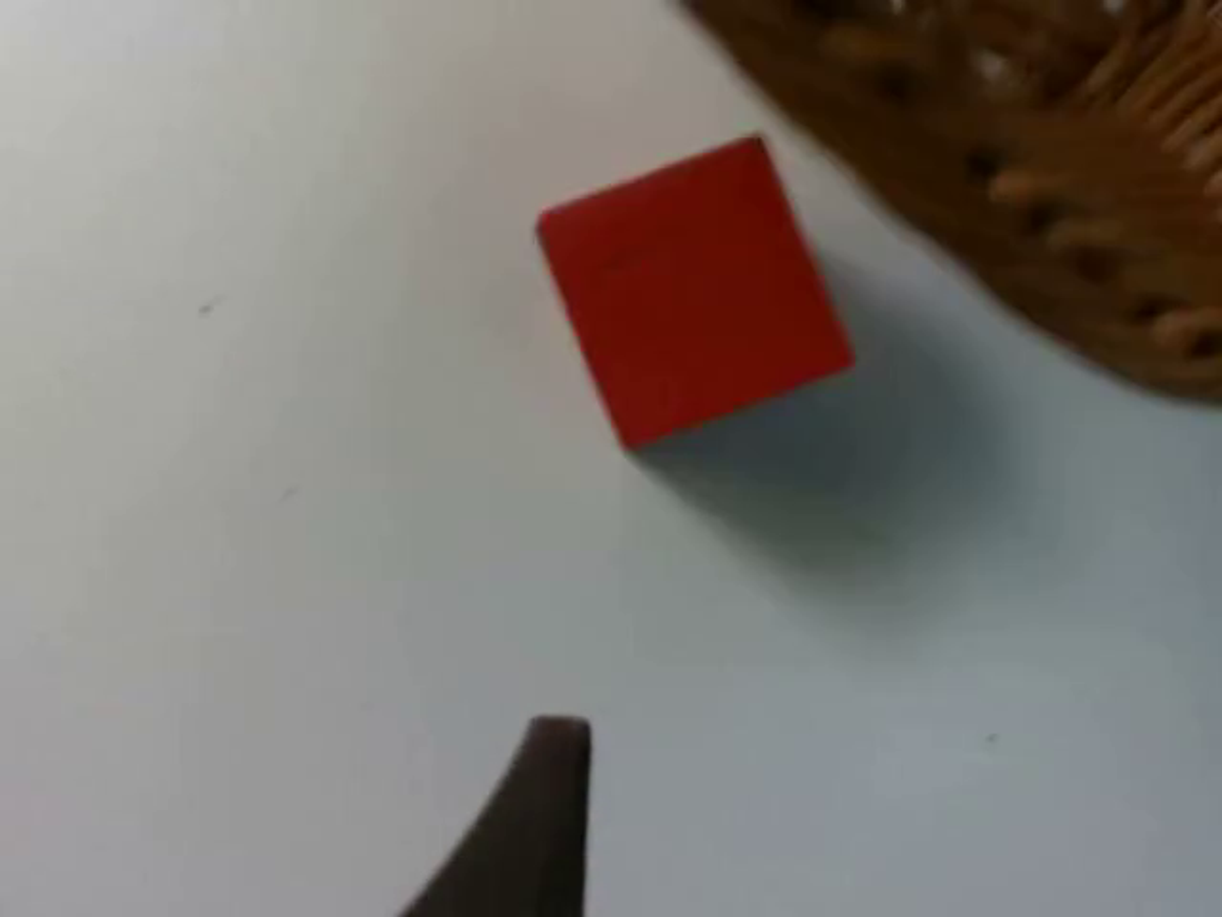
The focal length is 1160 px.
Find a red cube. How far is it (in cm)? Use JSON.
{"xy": [684, 272], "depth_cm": 22.1}
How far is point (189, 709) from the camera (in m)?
0.272
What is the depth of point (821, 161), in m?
0.275
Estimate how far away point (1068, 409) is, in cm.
27.4
